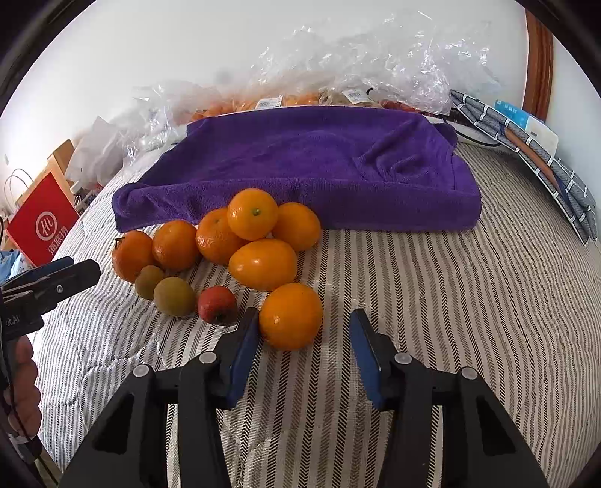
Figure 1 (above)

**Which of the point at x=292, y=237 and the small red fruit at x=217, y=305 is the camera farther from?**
The point at x=292, y=237.

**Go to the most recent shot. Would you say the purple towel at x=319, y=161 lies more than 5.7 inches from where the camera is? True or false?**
True.

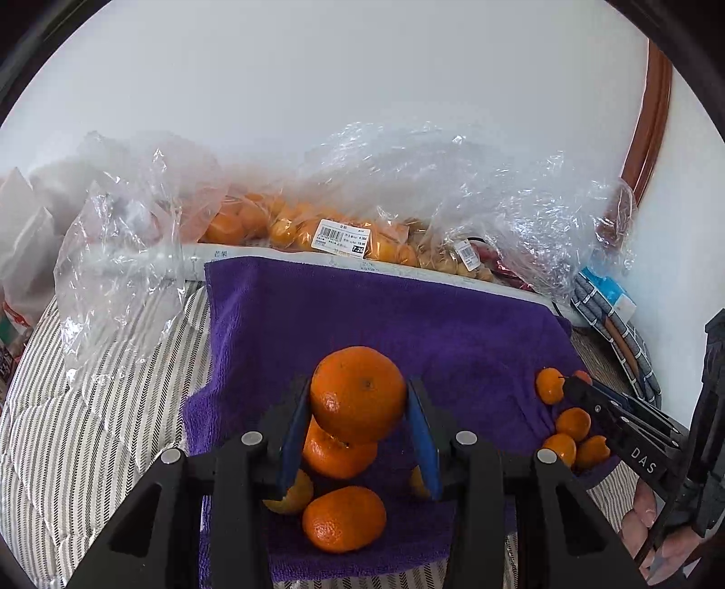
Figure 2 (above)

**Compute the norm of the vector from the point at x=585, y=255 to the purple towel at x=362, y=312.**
12.2 inches.

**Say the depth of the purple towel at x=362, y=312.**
9.0 inches.

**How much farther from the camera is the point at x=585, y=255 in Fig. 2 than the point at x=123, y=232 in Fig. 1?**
2.7 inches.

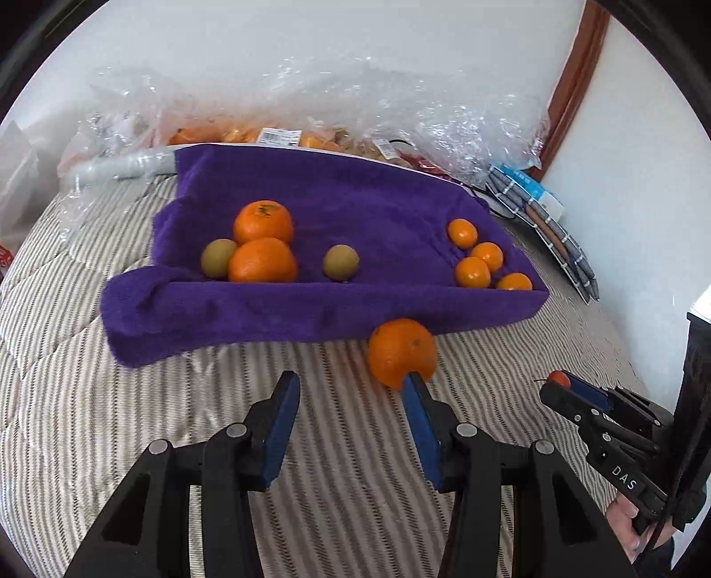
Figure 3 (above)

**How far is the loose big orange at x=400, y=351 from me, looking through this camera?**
5.5 inches.

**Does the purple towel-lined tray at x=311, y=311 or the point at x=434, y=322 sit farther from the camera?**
The point at x=434, y=322.

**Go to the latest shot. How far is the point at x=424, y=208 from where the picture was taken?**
12.0 inches.

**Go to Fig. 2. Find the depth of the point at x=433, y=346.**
9.1 inches.

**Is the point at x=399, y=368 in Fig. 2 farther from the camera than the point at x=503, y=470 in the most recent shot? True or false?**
True.

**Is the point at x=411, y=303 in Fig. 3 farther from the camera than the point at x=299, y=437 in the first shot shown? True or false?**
True.

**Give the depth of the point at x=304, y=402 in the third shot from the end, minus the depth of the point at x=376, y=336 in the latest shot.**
-2.0 inches.

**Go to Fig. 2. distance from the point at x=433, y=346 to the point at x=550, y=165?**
10.7 inches.

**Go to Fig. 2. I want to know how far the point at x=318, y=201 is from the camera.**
12.0 inches.

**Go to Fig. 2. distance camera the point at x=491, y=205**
12.7 inches.

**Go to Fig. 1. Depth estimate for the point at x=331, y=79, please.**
13.3 inches.

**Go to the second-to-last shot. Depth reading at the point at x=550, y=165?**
9.7 inches.

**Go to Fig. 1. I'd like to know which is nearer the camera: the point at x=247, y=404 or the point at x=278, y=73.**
The point at x=247, y=404.

